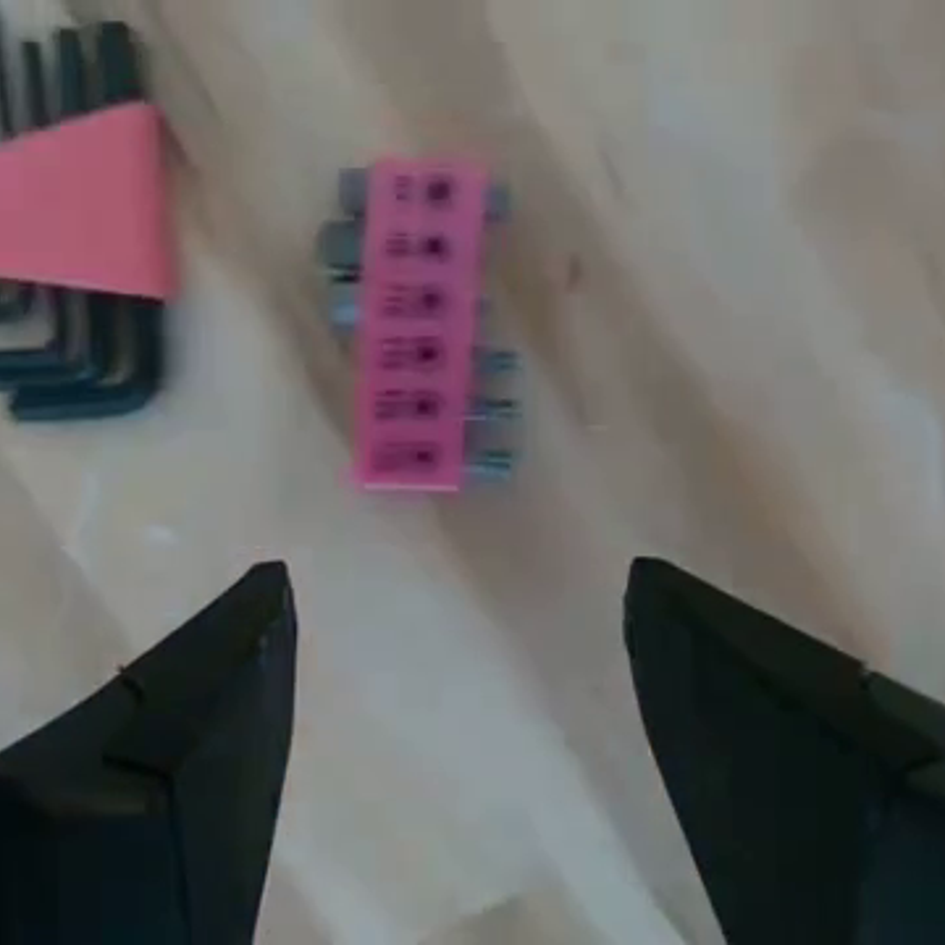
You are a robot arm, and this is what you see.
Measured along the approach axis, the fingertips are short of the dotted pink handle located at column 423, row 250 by 0.03m.
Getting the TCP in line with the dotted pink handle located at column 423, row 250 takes 0.01m to the left and 0.04m up.
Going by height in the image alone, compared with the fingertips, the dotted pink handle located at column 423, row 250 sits higher.
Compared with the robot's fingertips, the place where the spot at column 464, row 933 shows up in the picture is lower.
